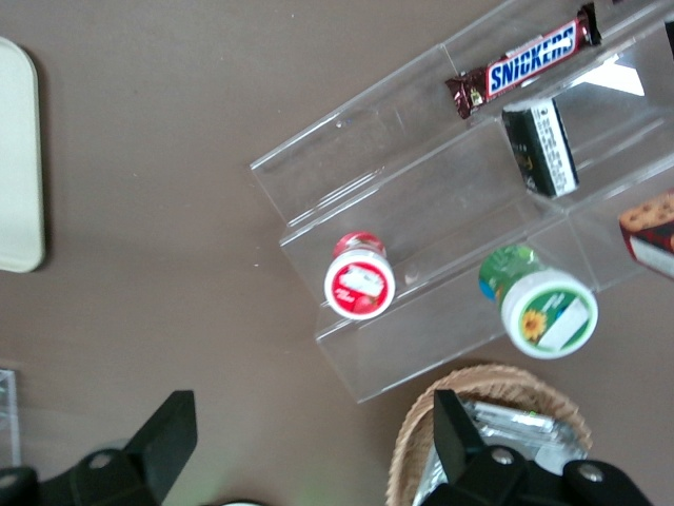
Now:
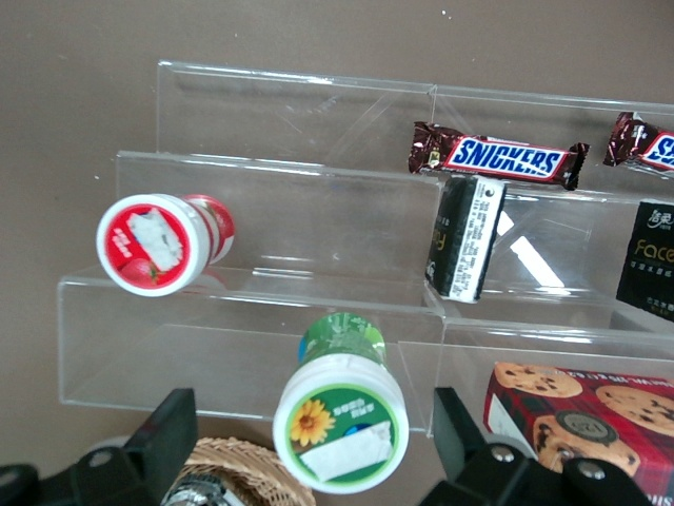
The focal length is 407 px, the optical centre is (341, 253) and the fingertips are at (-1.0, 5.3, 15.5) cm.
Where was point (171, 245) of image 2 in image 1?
[372, 279]
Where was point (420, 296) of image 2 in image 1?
[533, 205]
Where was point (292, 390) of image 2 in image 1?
[510, 314]
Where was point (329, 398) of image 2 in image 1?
[535, 305]
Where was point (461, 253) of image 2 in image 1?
[549, 162]
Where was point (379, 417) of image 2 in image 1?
[570, 298]
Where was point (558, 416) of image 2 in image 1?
out of view
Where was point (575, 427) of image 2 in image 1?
out of view
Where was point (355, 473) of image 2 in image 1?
[575, 335]
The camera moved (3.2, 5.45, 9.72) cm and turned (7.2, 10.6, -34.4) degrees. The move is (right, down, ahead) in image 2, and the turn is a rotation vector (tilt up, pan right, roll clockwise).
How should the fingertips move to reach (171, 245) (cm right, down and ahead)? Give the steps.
Same point in image 1: (372, 279)
Lens distortion: small
Corrected for the turn = (372, 279) rotated by (-7.2, -10.6, 34.4) degrees = (265, 320)
Shift in x = 265 - 171 = 94 px
Pixels from centre = 265 - 341 = -76 px
Depth = (focal length * move right - pixels from centre * move ahead) / shift = (407 * 3.2 - (-76) * 9.72) / 94 = (1302.4 - (-738.72)) / 94 = 2041.12 / 94 = 21.7 cm
Right of the camera: about -9.2 cm
Down from the camera: about -0.5 cm
From the fingertips = (right, down, depth) - fingertips = (-9.2, -0.5, 21.7) - (-1.0, 5.3, 15.5) = (-8.2, -5.8, 6.2) cm
Between the fingers? no
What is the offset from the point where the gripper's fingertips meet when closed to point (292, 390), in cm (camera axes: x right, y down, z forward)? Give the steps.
Same point in image 1: (510, 314)
Lens distortion: small
Corrected for the turn = (510, 314) rotated by (-7.2, -10.6, 34.4) degrees = (359, 424)
Shift in x = 359 - 292 = 67 px
Pixels from centre = 359 - 341 = 18 px
Depth = (focal length * move right - pixels from centre * move ahead) / shift = (407 * 3.2 - 18 * 9.72) / 67 = (1302.4 - 174.96) / 67 = 1127.44 / 67 = 16.8 cm
Right of the camera = (x - centre x) * depth / focal length = (292 - 341) * 16.8 / 407 = -2.0 cm
Down from the camera = (y - centre y) * depth / focal length = (390 - 253) * 16.8 / 407 = 5.7 cm
From the fingertips = (right, down, depth) - fingertips = (-2.0, 5.7, 16.8) - (-1.0, 5.3, 15.5) = (-1.0, 0.4, 1.3) cm
Between the fingers? maybe
